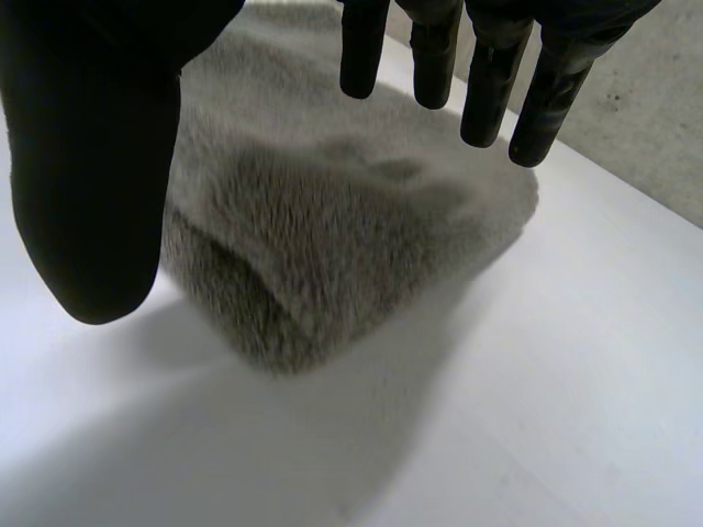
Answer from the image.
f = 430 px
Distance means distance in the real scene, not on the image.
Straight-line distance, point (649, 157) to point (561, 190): 17 cm.
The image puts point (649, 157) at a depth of 54 cm.
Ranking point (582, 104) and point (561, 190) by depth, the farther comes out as point (582, 104).
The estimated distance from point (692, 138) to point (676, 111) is 4 cm.
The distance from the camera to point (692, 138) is 51 cm.
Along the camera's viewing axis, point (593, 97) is 56 cm out.
